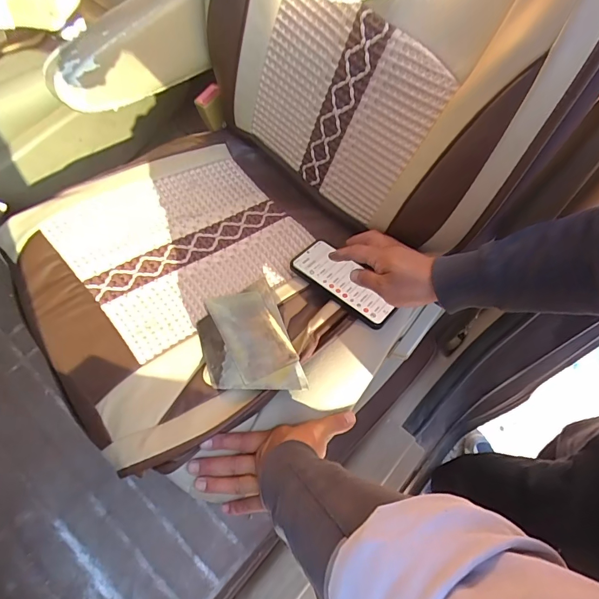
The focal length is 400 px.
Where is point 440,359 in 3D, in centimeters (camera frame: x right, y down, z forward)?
(26.8, 11.3, 75.5)

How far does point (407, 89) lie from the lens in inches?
18.31

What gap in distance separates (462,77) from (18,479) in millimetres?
995

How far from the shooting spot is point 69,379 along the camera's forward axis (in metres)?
0.506

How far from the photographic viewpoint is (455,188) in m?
0.445

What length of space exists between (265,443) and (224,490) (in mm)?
73

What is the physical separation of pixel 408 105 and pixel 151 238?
39.9cm

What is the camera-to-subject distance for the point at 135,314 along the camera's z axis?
535 mm

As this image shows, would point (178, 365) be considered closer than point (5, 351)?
Yes

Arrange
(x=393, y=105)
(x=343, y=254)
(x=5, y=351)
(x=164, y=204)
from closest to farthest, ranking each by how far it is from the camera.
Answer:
(x=393, y=105) < (x=343, y=254) < (x=164, y=204) < (x=5, y=351)

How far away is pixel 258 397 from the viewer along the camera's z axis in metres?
0.473

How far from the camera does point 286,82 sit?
0.559 meters

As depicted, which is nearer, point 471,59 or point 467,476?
point 471,59

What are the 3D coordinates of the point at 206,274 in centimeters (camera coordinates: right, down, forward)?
(-13.6, -3.7, 58.1)

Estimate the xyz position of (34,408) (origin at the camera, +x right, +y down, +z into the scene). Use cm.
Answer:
(-55.0, 22.8, 82.6)

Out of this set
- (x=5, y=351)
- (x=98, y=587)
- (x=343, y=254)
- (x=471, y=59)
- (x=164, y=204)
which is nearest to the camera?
(x=471, y=59)

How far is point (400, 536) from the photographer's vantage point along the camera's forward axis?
0.201 m

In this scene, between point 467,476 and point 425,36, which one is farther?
point 467,476

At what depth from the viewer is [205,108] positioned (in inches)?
25.58

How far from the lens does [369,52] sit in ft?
1.539

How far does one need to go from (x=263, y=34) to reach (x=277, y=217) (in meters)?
0.247

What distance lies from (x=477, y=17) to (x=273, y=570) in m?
0.845

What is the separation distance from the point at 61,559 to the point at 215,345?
1.899 ft
